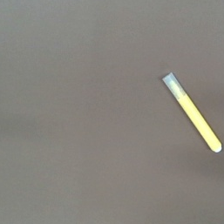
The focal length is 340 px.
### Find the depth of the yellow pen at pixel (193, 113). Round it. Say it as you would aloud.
Eighteen inches

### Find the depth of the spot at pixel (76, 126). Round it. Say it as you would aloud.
Nineteen inches

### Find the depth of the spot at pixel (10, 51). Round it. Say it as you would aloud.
Nineteen inches

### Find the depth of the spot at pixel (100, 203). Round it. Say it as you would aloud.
Twenty-one inches

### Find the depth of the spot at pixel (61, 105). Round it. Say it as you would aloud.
Nineteen inches

